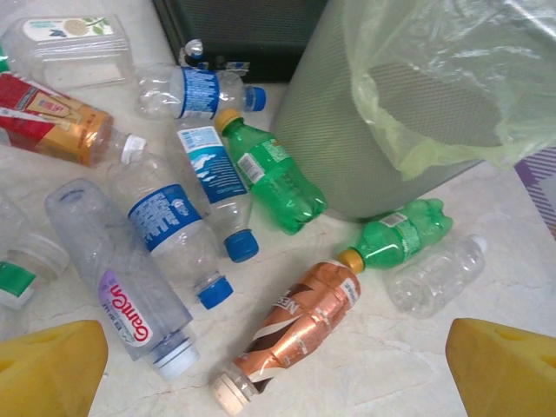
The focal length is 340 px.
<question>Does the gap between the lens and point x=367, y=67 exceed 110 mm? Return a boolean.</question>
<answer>True</answer>
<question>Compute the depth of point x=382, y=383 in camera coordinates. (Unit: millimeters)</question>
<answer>362 mm.</answer>
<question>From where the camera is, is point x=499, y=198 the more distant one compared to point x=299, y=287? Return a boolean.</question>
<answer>True</answer>
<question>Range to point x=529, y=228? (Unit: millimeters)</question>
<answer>593 mm.</answer>
